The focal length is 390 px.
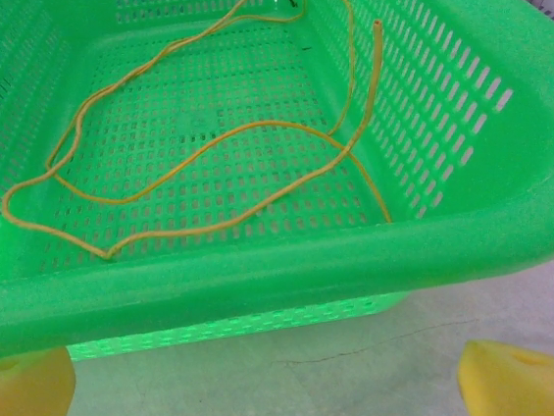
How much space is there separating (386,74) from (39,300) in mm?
187

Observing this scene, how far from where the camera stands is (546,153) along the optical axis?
101mm

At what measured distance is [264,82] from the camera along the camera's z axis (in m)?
0.289

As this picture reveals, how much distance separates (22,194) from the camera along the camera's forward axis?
0.211 meters

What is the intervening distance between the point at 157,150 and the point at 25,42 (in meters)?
0.131

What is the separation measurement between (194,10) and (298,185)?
22.9 centimetres

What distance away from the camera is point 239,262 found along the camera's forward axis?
0.253 ft

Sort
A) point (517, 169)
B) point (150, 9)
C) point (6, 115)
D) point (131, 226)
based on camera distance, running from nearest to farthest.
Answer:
point (517, 169), point (131, 226), point (6, 115), point (150, 9)

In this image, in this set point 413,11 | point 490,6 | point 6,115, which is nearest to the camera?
point 490,6

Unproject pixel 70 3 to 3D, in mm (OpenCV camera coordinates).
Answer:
(-174, -172, 317)

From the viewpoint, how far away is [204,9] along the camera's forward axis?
0.349m

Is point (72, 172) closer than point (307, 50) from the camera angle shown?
Yes

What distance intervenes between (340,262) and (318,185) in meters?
0.144

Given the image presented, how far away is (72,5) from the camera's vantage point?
1.045ft

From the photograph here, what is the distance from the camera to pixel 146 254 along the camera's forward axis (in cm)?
19.0

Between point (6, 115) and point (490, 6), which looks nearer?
point (490, 6)

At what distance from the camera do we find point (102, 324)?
0.238ft

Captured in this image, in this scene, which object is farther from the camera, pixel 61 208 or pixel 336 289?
pixel 61 208

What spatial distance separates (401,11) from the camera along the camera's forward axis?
0.183 metres

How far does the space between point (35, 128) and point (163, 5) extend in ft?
0.557

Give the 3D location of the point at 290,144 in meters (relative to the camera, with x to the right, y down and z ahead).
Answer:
(0.008, -0.039, 0.241)

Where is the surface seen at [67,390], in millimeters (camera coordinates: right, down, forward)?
(-51, 45, 90)

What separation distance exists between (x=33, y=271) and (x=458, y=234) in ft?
0.639
